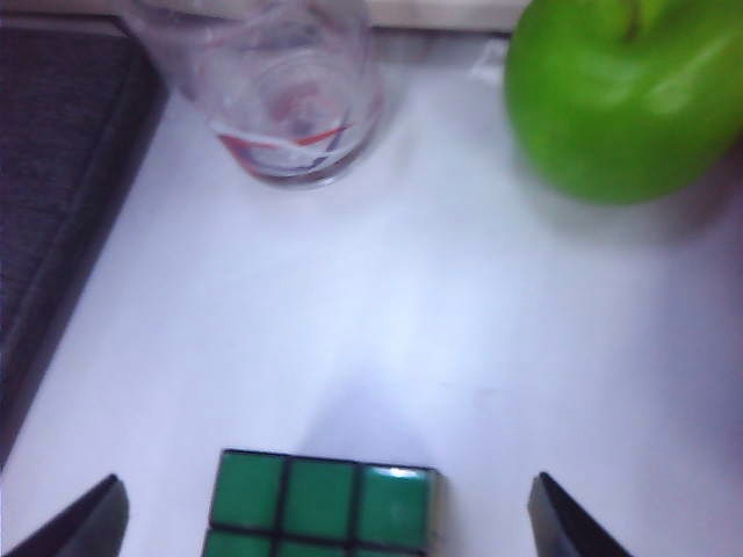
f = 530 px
what's the in-plane offset to the green apple at (627, 98) from the tool tip's line
A. 0.08 m to the right, 0.04 m down
B. 0.08 m to the left, 0.04 m down
C. 0.08 m to the right, 0.04 m up
D. 0.08 m to the left, 0.04 m up

C.

how far forward along the gripper's pointing direction is the green apple at (627, 98) relative to the finger tips
A. 0.06 m
B. 0.03 m
C. 0.10 m

C.

